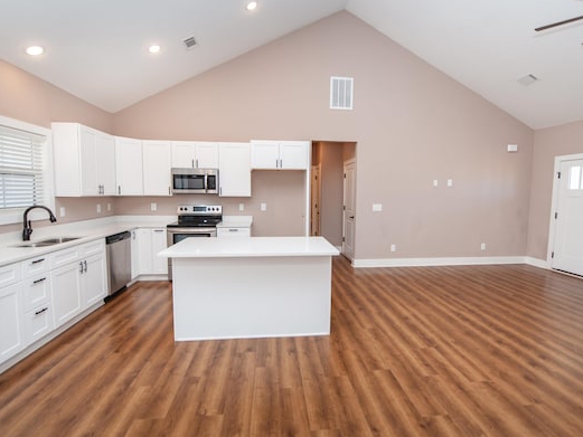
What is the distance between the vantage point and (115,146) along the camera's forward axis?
4633mm

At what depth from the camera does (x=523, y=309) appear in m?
3.54

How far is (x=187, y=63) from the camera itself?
181 inches

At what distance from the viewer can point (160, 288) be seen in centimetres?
446

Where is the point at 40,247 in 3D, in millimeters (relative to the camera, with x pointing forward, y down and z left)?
(2881, 281, 2465)

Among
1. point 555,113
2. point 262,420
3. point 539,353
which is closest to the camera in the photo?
point 262,420

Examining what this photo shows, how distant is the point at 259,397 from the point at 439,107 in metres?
5.85

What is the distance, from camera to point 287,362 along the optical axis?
2525mm

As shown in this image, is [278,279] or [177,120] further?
[177,120]

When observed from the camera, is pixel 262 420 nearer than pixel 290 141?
Yes

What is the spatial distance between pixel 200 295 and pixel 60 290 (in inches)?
57.4

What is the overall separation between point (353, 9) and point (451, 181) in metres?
3.81

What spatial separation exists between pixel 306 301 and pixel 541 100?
5.43m

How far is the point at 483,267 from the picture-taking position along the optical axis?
5.51 m

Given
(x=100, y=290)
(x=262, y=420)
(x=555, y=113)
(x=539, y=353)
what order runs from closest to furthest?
(x=262, y=420) → (x=539, y=353) → (x=100, y=290) → (x=555, y=113)

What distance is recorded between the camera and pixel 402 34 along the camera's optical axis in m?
4.96

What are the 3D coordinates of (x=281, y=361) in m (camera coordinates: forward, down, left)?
(2.55, 1.28, 0.08)

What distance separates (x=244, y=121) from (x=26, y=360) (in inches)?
169

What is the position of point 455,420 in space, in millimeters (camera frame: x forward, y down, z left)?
(1857, 1346, -1102)

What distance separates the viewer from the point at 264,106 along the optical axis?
5222 mm

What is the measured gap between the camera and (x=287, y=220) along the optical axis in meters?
5.56

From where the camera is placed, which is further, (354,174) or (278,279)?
(354,174)

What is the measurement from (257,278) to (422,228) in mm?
4071
